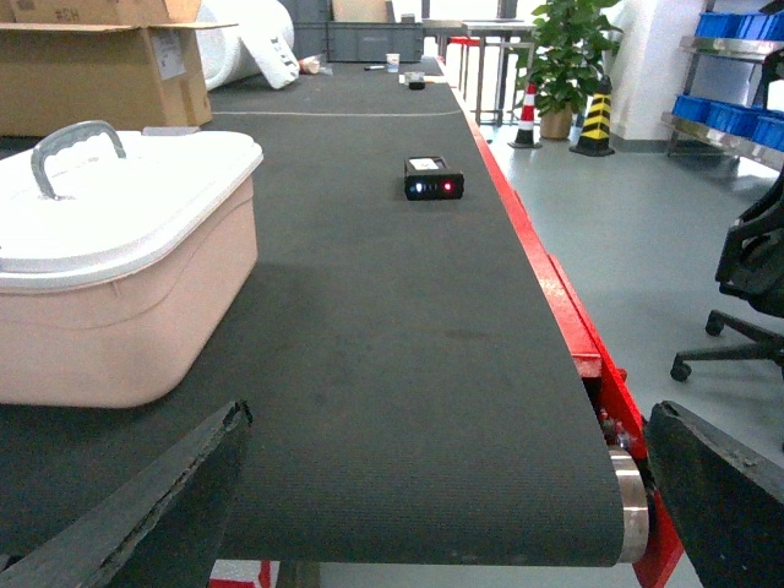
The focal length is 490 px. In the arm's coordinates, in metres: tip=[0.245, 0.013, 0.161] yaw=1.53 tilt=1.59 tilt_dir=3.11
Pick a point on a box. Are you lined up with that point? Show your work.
Box: at (124, 332)
Spot straight below the gripper: below the picture
Gap right in the picture: about -0.208 m
Gap up in the picture: about 0.209 m
Picture right, in the arm's axes = (cos(yaw), sin(yaw)) = (cos(1.53), sin(1.53)) = (0.041, 0.999)
Picture up, in the arm's axes = (-sin(yaw), cos(yaw)) = (-0.999, 0.041)
Move = gap right * picture right + gap up * picture up = -0.208 * (0.041, 0.999) + 0.209 * (-0.999, 0.041) = (-0.217, -0.199) m
Goal = tip + move = (0.245, 0.013) + (-0.217, -0.199) = (0.028, -0.186) m
Distance to move = sqrt((-0.217)^2 + (-0.199)^2) = 0.294 m
Lined up (within 0.02 m)? 0.294 >= 0.02, so no
